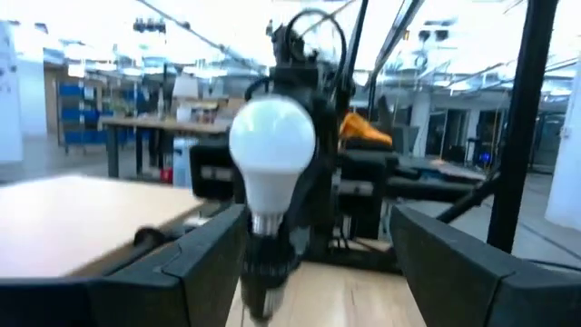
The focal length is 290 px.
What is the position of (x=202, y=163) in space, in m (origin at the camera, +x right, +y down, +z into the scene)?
(-0.088, -0.003, 0.286)

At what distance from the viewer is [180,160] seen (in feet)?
5.613

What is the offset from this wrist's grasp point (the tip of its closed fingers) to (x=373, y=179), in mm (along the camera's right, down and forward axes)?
(64, -7, 160)

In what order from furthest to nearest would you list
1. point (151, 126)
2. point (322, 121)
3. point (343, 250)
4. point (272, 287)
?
point (151, 126), point (343, 250), point (322, 121), point (272, 287)

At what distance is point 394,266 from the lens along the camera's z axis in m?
0.628

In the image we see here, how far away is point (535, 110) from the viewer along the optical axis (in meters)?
0.534

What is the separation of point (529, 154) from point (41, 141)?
6161 mm

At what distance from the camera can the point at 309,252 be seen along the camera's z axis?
26.31 inches

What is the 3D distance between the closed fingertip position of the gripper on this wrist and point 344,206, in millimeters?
183

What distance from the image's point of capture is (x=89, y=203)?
0.940 m

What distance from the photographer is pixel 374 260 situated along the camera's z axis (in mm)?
637

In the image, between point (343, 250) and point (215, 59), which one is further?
point (215, 59)

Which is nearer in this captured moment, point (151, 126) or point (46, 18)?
point (151, 126)

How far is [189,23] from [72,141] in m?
2.799

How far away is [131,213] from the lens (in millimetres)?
876

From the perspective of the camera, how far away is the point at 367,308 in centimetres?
50.5

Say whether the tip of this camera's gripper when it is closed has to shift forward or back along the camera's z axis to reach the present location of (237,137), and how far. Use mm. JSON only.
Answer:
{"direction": "forward", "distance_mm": 82}

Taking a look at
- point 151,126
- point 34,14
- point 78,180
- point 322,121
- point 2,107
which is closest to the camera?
point 322,121

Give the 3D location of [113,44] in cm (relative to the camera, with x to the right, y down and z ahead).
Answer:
(-300.2, -201.8, 485.4)

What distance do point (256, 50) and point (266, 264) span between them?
4.965 m

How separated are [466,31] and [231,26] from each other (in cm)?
359.5

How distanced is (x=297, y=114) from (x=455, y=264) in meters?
0.145

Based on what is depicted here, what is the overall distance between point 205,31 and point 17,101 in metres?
2.816

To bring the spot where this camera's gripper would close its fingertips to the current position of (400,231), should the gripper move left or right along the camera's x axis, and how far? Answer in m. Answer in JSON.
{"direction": "right", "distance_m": 0.026}

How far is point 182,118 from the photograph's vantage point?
251.3cm

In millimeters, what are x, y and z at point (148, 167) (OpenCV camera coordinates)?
(-1605, 18, 3251)

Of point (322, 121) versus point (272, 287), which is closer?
point (272, 287)
